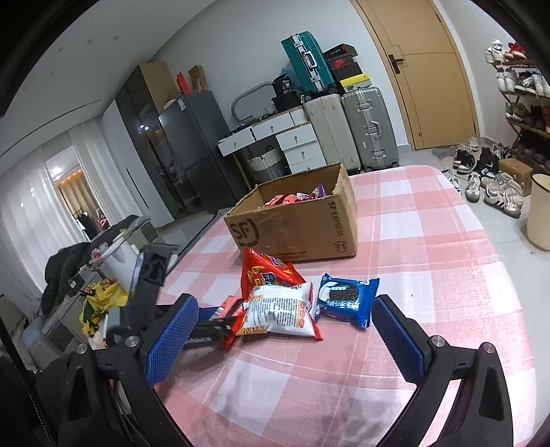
checked table pixel ... (430, 220)
camera-to-pixel (395, 277) distance ... 25 centimeters
